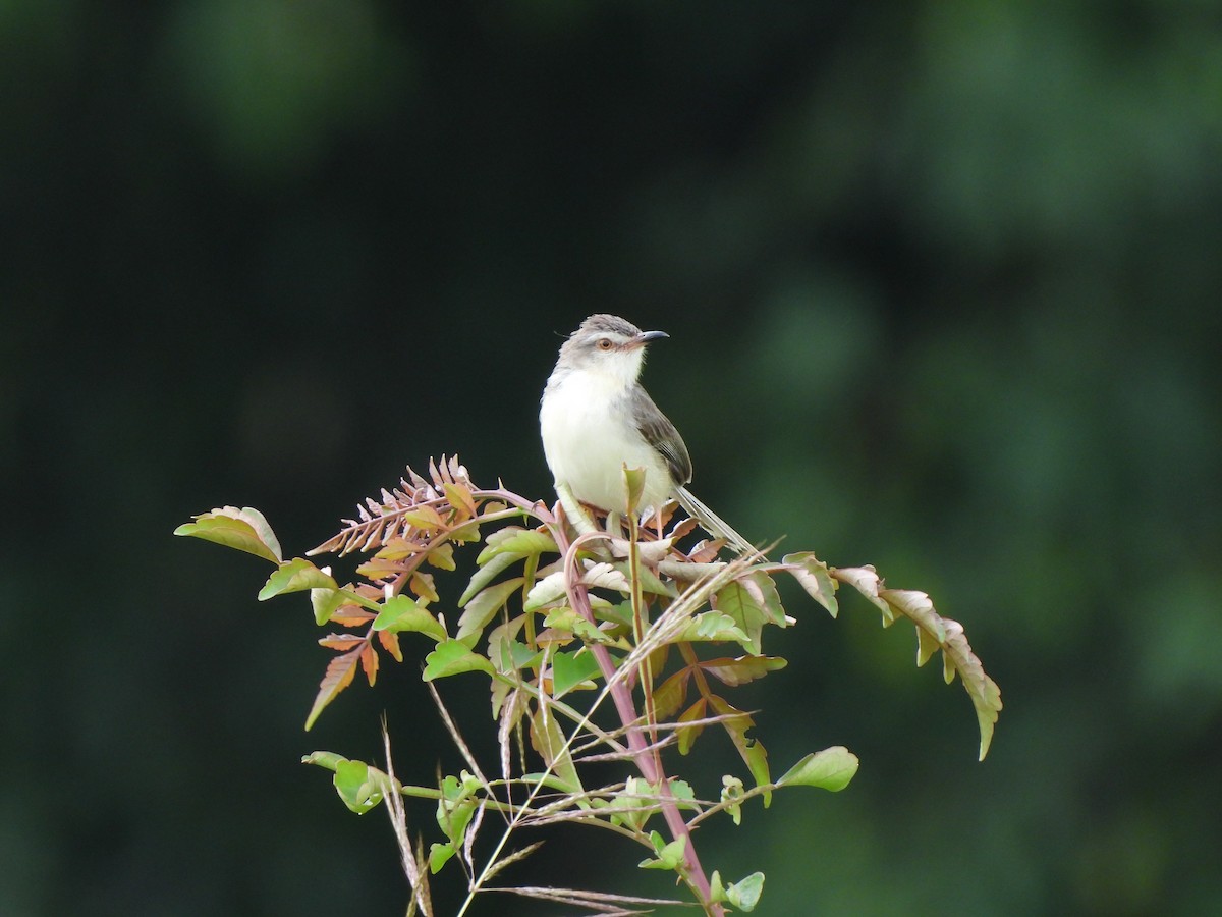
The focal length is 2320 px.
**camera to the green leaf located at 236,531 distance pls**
28.1 inches

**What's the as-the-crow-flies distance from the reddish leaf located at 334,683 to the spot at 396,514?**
2.4 inches

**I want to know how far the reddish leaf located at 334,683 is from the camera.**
28.7 inches

